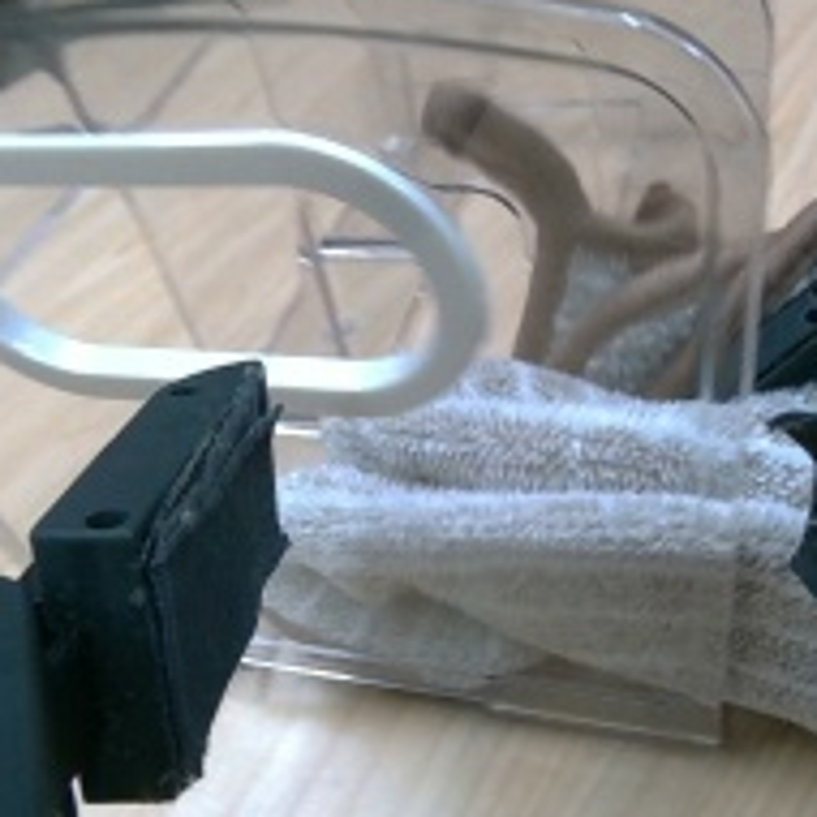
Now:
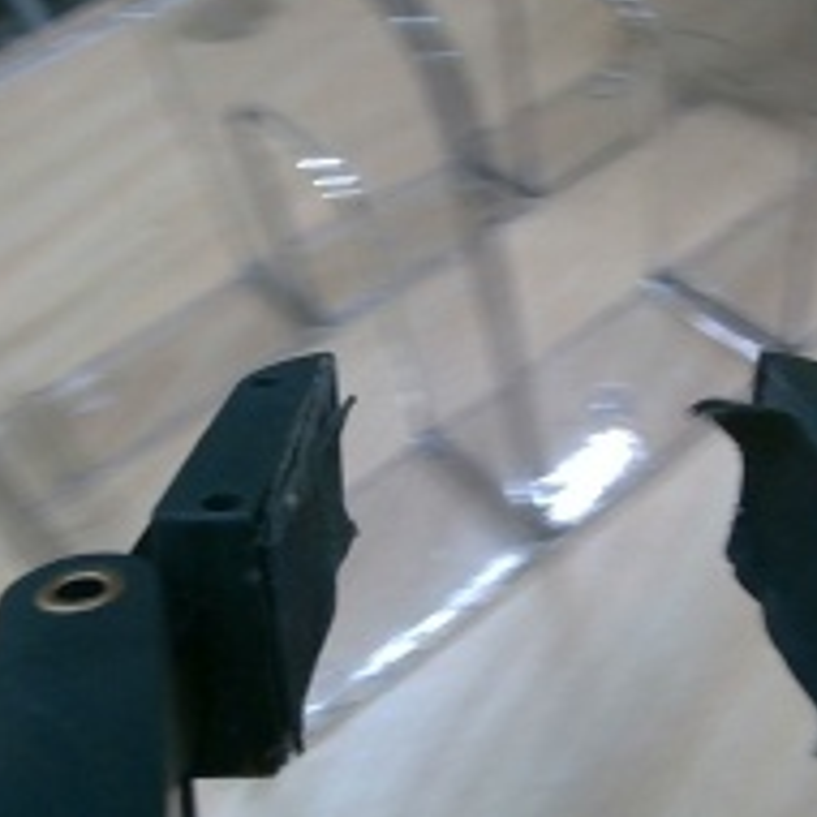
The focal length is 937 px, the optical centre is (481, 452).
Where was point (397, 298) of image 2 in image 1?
hidden
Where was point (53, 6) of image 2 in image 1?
out of view
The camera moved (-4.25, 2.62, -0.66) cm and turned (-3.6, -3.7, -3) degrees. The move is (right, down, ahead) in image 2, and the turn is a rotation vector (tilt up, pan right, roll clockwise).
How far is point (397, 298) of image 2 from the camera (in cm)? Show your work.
Match in image 1: hidden, so can't triangulate
Depth by eye ≈ 27.4 cm
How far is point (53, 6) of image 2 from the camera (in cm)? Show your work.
Match in image 1: out of view, so can't triangulate
Depth by eye ≈ 202.1 cm
